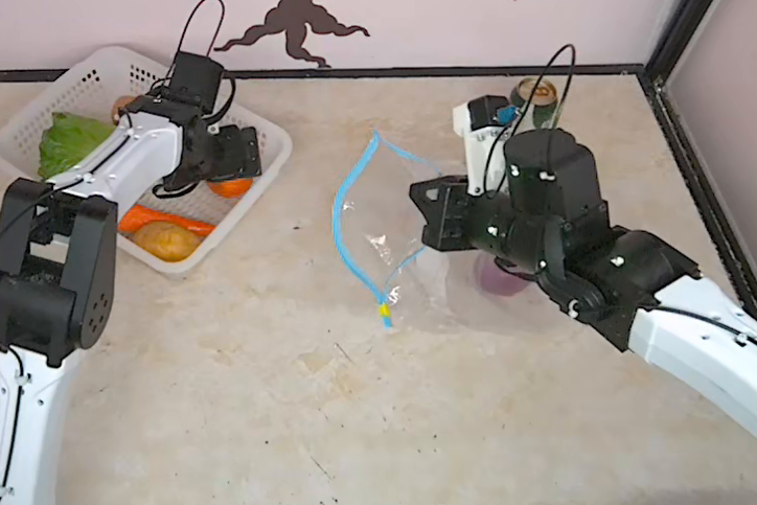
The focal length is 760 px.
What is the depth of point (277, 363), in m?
0.934
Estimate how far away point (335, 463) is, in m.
0.857
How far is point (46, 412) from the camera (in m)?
0.626
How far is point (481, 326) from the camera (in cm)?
95.8
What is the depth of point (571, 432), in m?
0.878
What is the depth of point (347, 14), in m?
1.213
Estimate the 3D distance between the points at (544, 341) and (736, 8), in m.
0.571
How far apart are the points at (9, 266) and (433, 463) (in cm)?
53.7
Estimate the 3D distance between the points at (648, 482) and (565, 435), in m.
0.094
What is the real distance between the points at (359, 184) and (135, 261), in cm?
28.9
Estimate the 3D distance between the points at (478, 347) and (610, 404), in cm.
16.0
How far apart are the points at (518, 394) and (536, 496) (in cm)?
11.3
